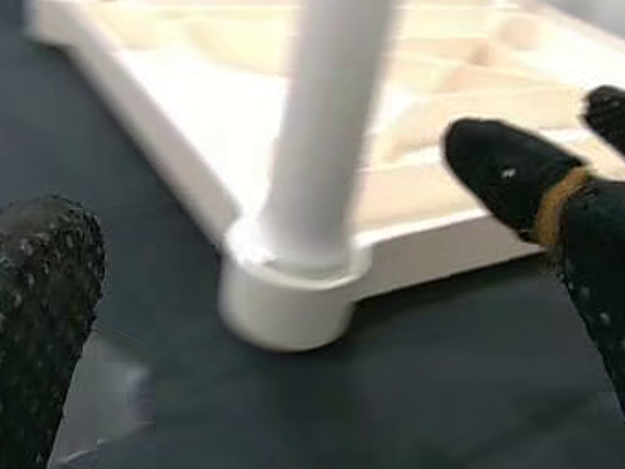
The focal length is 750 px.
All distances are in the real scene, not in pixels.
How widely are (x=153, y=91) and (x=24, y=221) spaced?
30.1cm

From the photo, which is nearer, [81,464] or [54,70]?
[81,464]

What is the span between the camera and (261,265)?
0.267 meters

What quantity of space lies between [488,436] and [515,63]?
395 millimetres

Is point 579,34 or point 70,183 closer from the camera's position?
point 70,183

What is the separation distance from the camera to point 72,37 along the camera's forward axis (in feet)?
1.495

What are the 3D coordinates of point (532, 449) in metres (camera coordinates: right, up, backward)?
(0.073, -0.071, -0.260)

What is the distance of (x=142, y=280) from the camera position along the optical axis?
292 millimetres

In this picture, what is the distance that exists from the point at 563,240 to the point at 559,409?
0.657ft

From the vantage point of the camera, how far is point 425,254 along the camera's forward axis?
0.311 metres

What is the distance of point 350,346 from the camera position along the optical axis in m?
0.285

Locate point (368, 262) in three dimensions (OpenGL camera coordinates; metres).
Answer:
(0.021, -0.010, -0.286)

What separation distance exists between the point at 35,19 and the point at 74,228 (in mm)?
425

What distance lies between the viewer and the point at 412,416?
0.261m

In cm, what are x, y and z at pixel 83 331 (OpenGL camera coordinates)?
(-2.8, -1.2, -9.3)

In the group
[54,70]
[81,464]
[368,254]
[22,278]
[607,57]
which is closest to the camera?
[22,278]

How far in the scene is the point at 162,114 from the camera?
0.357m

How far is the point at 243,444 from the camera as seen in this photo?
0.237 m

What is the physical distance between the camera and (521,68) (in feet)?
1.909

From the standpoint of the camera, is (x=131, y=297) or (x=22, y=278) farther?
(x=131, y=297)

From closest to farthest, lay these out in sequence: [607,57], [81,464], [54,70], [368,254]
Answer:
[81,464]
[368,254]
[54,70]
[607,57]

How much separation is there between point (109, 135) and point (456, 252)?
0.187 m

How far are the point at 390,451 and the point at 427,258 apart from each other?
9.2 centimetres
